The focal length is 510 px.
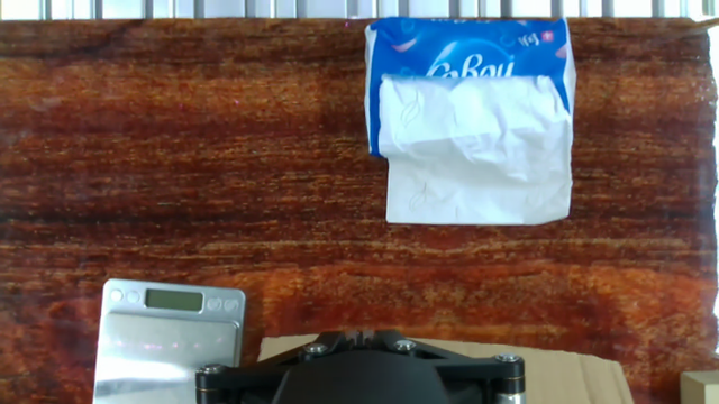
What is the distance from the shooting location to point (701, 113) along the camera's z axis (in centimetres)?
39.8

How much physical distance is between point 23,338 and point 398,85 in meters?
0.345

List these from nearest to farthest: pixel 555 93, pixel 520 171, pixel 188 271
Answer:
pixel 555 93
pixel 520 171
pixel 188 271

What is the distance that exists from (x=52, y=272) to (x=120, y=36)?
19.1cm

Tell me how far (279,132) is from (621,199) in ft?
0.892

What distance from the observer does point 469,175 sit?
1.259 feet

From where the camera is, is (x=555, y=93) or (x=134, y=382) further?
(x=134, y=382)

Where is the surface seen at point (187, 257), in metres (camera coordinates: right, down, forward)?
(-0.137, 0.038, 0.395)

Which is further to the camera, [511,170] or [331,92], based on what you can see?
[331,92]

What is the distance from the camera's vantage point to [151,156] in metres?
0.395

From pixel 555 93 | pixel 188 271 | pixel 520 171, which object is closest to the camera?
pixel 555 93

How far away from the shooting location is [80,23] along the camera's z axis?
1.300 ft

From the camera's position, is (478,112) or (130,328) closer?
(478,112)

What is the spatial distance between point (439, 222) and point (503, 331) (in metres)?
0.098

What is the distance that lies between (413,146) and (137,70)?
0.737ft

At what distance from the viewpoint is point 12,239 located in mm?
395

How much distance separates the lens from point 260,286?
39.5 centimetres

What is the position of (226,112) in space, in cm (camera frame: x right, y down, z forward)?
(-10.7, -7.5, 39.6)

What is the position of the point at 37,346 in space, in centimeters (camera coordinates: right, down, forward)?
(-25.3, 10.6, 39.4)

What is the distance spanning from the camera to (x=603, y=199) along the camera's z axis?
0.397 metres

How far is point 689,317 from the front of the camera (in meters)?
0.397

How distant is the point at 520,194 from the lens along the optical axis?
15.28 inches

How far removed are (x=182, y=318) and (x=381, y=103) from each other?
21.7 centimetres
